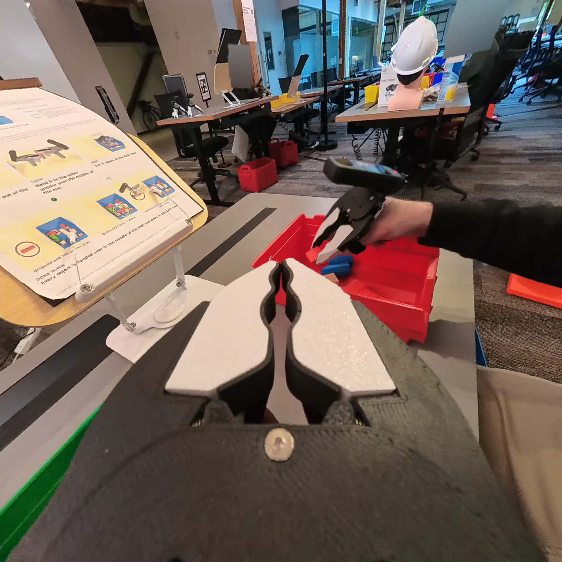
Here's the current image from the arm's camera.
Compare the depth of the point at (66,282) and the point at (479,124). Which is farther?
point at (479,124)
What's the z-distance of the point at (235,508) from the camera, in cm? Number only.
4.1
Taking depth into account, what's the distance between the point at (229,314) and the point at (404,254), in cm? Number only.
48.0
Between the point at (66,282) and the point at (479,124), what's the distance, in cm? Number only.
271.6
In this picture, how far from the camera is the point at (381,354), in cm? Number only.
7.3
